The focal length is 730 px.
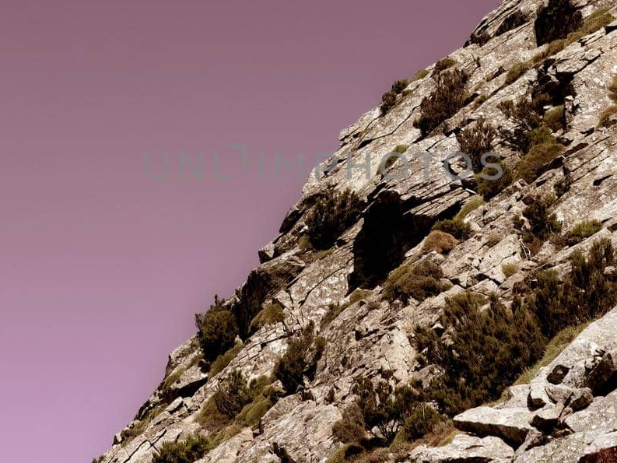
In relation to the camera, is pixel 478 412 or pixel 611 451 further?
pixel 478 412

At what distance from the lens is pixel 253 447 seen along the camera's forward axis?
25938 millimetres

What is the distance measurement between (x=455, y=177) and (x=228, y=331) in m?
15.0

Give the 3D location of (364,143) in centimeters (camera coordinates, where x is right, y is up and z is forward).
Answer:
(327, 511, 4178)

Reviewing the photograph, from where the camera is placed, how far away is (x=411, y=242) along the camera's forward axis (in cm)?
3004

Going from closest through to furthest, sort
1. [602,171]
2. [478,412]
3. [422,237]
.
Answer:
[478,412] → [602,171] → [422,237]

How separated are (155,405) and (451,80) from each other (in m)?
23.2

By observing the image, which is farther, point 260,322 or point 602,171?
point 260,322

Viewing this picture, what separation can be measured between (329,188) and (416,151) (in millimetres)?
6459

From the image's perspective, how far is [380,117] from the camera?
44.4 m

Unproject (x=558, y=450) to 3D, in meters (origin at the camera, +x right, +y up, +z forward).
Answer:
(3.68, -3.18, 11.00)

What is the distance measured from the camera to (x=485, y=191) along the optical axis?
29.0 m

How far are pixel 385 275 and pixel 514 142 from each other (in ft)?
25.6

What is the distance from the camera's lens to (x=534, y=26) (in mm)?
39465

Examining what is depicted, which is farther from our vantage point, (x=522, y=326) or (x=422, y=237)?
(x=422, y=237)

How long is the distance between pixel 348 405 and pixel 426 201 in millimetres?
10365

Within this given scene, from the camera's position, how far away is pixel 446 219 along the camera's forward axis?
2915 centimetres

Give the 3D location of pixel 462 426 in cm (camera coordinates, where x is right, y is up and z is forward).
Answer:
(307, -382, 1484)

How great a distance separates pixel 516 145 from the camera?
3018cm

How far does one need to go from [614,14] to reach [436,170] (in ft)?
36.9

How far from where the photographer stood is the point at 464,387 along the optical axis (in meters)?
20.1

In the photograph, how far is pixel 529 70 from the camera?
34.1 m

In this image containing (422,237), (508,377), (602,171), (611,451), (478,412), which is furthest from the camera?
(422,237)
